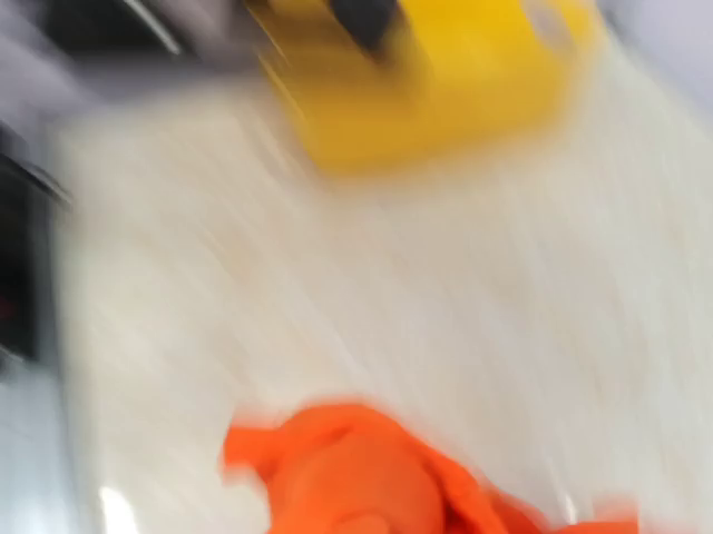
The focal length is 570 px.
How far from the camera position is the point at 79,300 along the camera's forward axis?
0.44m

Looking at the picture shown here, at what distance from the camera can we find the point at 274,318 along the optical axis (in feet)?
1.43

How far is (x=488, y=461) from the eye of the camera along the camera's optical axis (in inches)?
14.53

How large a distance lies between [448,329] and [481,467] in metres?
0.11

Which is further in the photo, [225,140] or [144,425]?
[225,140]

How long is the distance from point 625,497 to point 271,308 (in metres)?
0.29

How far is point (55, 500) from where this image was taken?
336 millimetres

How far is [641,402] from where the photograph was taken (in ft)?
1.30

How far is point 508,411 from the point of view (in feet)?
1.29

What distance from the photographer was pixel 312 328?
1.419 ft

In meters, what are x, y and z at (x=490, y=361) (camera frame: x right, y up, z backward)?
(0.105, -0.070, -0.418)

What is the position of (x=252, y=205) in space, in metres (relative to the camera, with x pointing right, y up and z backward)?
(-0.090, 0.057, -0.512)

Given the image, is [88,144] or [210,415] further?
[88,144]

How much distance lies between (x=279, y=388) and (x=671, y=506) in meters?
0.29

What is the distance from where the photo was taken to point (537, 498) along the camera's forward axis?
1.156 feet

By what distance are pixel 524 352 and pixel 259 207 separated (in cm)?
26.2

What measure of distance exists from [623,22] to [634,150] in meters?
0.26

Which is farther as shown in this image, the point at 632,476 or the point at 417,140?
the point at 417,140

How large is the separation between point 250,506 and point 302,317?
0.492 ft

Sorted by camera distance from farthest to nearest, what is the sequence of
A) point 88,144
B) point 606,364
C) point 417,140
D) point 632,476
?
point 88,144 > point 417,140 > point 606,364 > point 632,476

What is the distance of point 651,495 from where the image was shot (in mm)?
352

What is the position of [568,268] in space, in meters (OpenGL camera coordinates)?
(0.189, -0.001, -0.476)

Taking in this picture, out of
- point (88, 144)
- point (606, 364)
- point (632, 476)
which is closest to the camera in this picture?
point (632, 476)
